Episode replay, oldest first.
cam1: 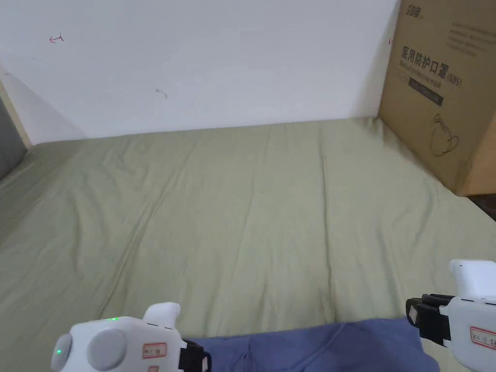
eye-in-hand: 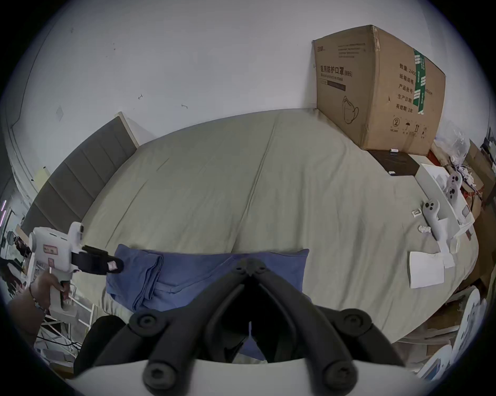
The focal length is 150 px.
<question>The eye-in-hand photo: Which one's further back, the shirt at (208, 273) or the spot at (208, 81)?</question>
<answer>I think the spot at (208, 81).</answer>
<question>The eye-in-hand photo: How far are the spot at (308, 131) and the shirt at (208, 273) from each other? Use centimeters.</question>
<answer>approx 65.3 centimetres</answer>
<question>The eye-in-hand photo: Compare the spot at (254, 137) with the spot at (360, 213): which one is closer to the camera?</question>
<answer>Should be the spot at (360, 213).</answer>
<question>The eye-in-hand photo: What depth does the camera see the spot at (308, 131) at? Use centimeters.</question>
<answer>The depth is 59.3 centimetres.</answer>
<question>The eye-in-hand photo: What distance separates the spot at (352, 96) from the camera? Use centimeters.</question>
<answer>The spot at (352, 96) sits about 42.0 centimetres away.</answer>
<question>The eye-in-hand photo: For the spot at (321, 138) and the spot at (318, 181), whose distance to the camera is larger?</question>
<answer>The spot at (321, 138).</answer>
